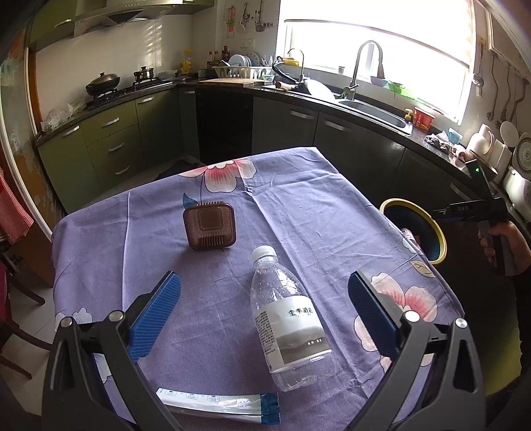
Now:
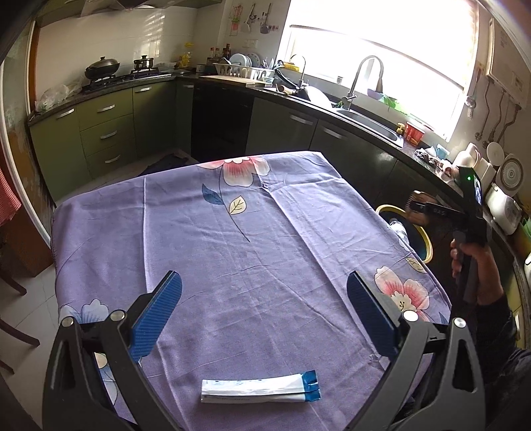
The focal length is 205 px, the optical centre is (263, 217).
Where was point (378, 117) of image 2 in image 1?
[384, 104]
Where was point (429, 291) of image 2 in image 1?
[438, 299]
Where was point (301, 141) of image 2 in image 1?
[306, 138]
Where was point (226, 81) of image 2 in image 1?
[224, 84]
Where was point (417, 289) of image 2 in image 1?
[422, 298]
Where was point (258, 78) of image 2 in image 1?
[258, 77]
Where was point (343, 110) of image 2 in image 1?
[347, 100]
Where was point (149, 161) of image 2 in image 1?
[159, 169]
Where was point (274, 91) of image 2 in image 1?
[273, 88]
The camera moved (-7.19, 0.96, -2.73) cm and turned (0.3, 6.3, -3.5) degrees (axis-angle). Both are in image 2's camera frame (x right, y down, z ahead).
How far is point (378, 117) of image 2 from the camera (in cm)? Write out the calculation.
Match in image 1: (384, 104)
Lens distortion: too large to triangulate
Depth ≈ 108.5 cm
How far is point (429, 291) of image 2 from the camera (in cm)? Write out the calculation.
Match in image 1: (438, 299)
Lens distortion: too large to triangulate
Depth ≈ 28.7 cm
